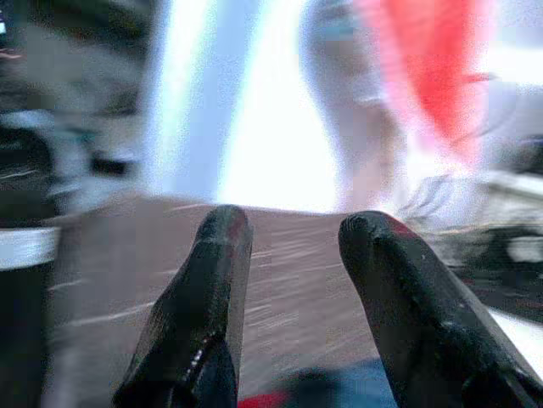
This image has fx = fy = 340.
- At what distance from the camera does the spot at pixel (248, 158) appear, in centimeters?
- 31.6 cm.
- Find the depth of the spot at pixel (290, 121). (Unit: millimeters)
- 336 mm.
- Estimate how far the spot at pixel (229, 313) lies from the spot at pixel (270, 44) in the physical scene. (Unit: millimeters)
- 299 mm.
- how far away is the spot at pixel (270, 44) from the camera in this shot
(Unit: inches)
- 12.3 in.
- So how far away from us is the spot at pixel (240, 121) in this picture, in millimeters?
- 320 mm.
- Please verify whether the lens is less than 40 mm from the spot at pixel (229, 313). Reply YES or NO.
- NO.
